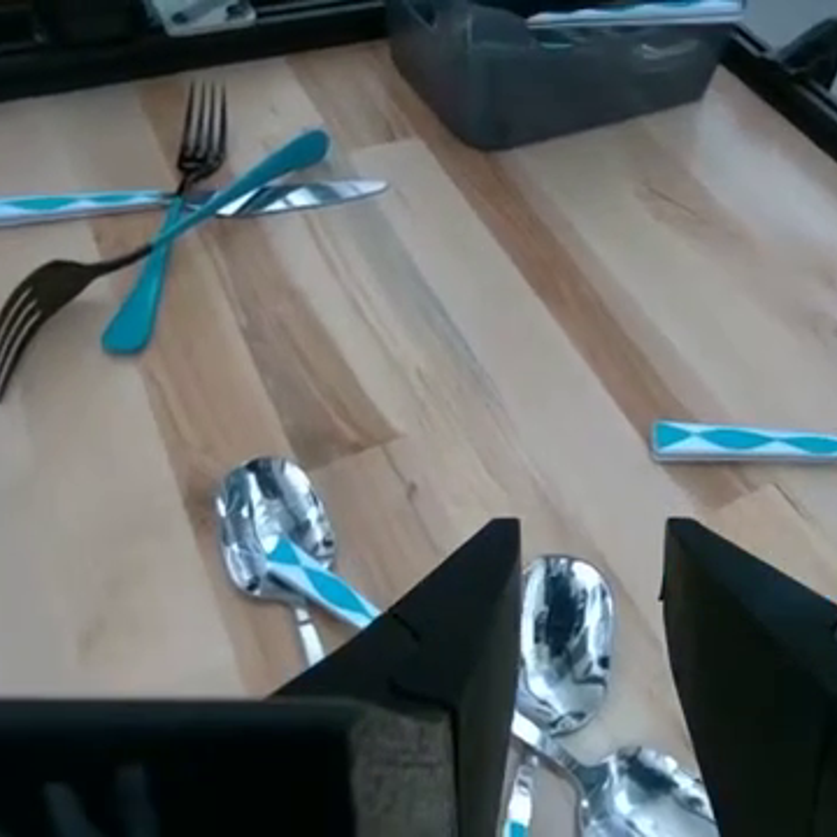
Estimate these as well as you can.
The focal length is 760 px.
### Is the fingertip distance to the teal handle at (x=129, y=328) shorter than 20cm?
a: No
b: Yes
a

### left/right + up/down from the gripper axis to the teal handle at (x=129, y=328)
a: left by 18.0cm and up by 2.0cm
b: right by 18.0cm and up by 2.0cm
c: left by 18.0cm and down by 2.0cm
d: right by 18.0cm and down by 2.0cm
c

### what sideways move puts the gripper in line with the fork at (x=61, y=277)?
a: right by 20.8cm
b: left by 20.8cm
b

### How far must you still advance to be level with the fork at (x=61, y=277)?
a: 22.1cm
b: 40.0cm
a

